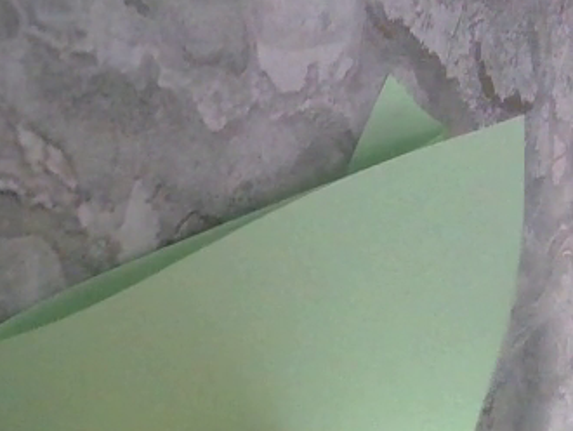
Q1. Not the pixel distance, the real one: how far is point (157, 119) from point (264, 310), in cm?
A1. 3.1 centimetres

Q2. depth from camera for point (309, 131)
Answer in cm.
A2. 9.4 centimetres

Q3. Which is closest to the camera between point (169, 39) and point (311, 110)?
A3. point (169, 39)

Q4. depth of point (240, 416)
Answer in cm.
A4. 8.8 centimetres

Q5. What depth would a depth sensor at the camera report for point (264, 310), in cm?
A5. 8.9 centimetres

